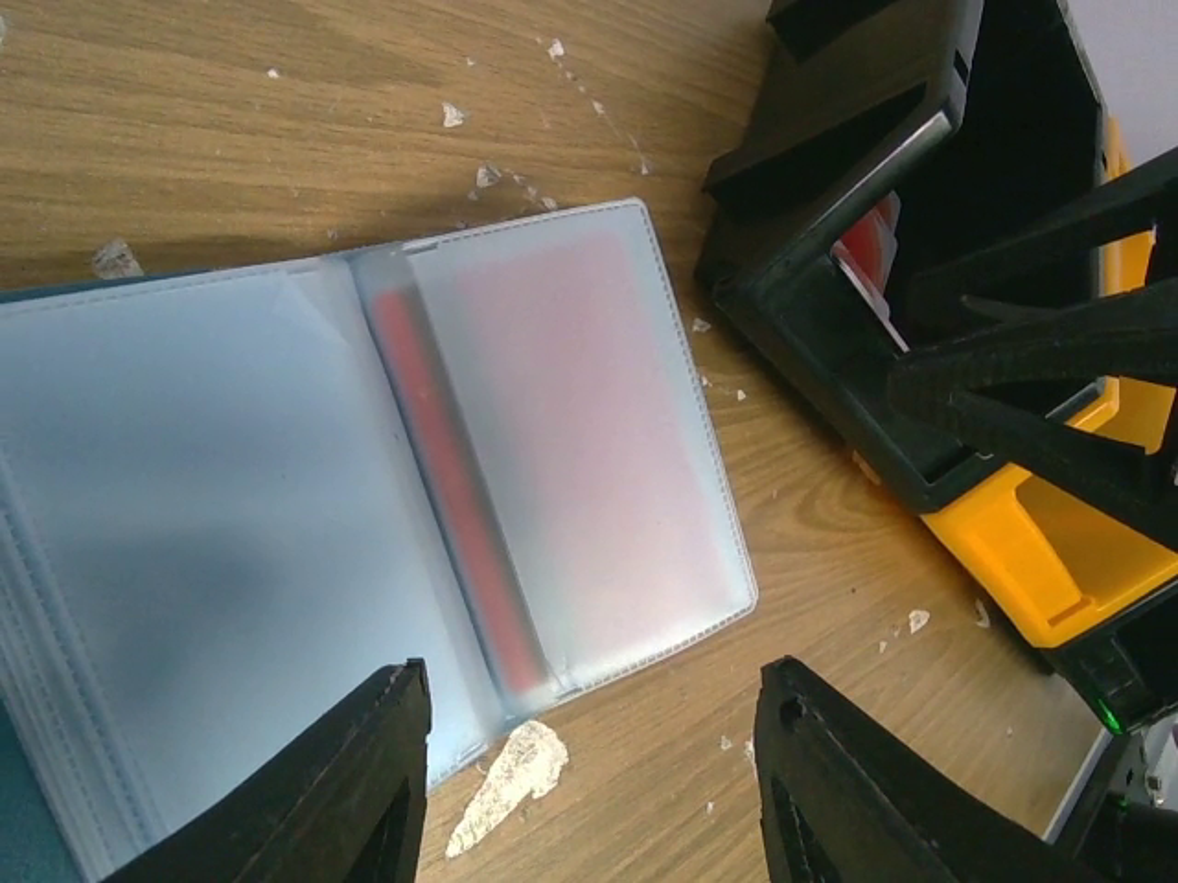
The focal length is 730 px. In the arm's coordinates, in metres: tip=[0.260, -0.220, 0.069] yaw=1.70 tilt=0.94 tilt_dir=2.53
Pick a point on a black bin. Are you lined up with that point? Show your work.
Black bin: at (829, 350)
Going straight down, the gripper lands at: (417, 679)
Offset right in the picture: about 0.118 m
Offset up in the picture: about 0.081 m
Picture right, in the arm's axes = (cos(yaw), sin(yaw)) = (cos(1.70), sin(1.70)) = (-0.129, 0.992)
Picture up, in the arm's axes = (-sin(yaw), cos(yaw)) = (-0.992, -0.129)
Move = offset right * picture right + offset up * picture up = 0.118 * (-0.129, 0.992) + 0.081 * (-0.992, -0.129) = (-0.096, 0.107) m
Goal = tip + move = (0.260, -0.220) + (-0.096, 0.107) = (0.164, -0.113) m
Distance to move = sqrt((-0.096)^2 + 0.107^2) = 0.144 m
Lined up (within 0.02 m)? 0.144 >= 0.02, so no
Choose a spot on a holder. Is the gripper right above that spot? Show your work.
Holder: at (810, 212)
Going straight down, the gripper lands at: (417, 679)
Offset right in the picture: about 0.092 m
Offset up in the picture: about 0.110 m
Picture right, in the arm's axes = (cos(yaw), sin(yaw)) = (cos(1.70), sin(1.70)) = (-0.129, 0.992)
Picture up, in the arm's axes = (-sin(yaw), cos(yaw)) = (-0.992, -0.129)
Move = offset right * picture right + offset up * picture up = 0.092 * (-0.129, 0.992) + 0.110 * (-0.992, -0.129) = (-0.121, 0.077) m
Goal = tip + move = (0.260, -0.220) + (-0.121, 0.077) = (0.139, -0.143) m
Distance to move = sqrt((-0.121)^2 + 0.077^2) = 0.143 m
Lined up (within 0.02 m)? 0.143 >= 0.02, so no
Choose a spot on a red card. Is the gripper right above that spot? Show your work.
Red card: at (451, 497)
Going straight down, the gripper lands at: (417, 679)
Offset right in the picture: about 0.005 m
Offset up in the picture: about 0.033 m
Picture right, in the arm's axes = (cos(yaw), sin(yaw)) = (cos(1.70), sin(1.70)) = (-0.129, 0.992)
Picture up, in the arm's axes = (-sin(yaw), cos(yaw)) = (-0.992, -0.129)
Move = offset right * picture right + offset up * picture up = 0.005 * (-0.129, 0.992) + 0.033 * (-0.992, -0.129) = (-0.033, 0.001) m
Goal = tip + move = (0.260, -0.220) + (-0.033, 0.001) = (0.227, -0.219) m
Distance to move = sqrt((-0.033)^2 + 0.001^2) = 0.033 m
Lined up (within 0.02 m)? 0.033 >= 0.02, so no
